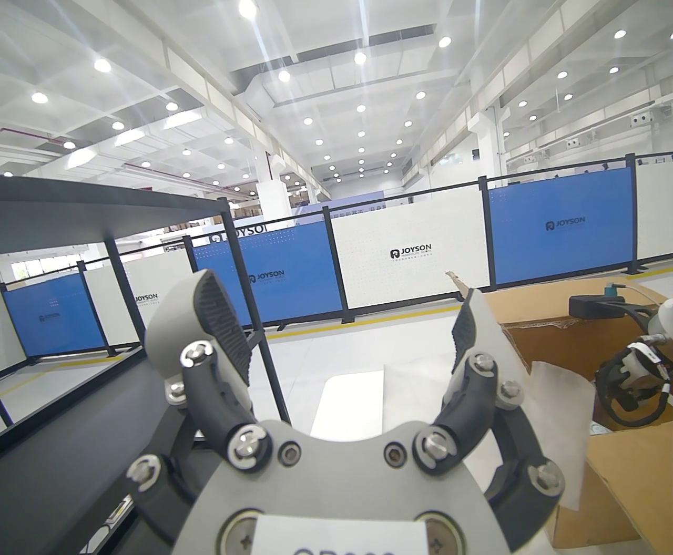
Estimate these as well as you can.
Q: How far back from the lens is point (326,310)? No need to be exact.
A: 2.6m
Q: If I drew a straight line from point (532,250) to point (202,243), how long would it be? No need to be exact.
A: 3.3m
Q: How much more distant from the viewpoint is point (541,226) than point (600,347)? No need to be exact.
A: 1.9m
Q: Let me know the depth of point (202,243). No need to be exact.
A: 2.6m
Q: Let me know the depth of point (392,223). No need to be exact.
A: 2.4m
